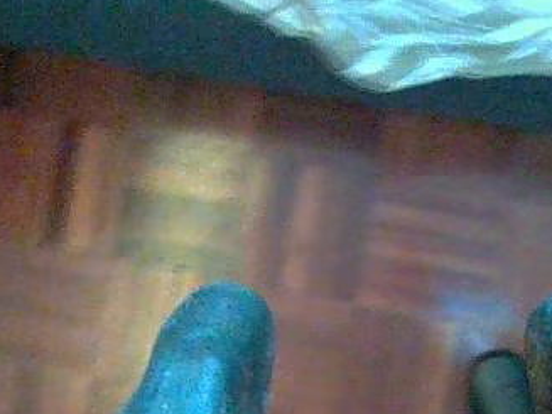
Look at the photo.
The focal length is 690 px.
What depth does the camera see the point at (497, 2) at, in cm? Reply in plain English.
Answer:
The depth of the point at (497, 2) is 34 cm.
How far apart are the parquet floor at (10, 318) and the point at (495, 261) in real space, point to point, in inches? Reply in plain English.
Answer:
Measured in 3D, the distance from the parquet floor at (10, 318) to the point at (495, 261) is 20 in.
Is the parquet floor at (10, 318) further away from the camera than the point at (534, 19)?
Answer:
yes
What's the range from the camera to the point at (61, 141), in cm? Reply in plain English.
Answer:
The camera is separated from the point at (61, 141) by 76 cm.
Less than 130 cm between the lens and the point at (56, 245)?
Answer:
yes
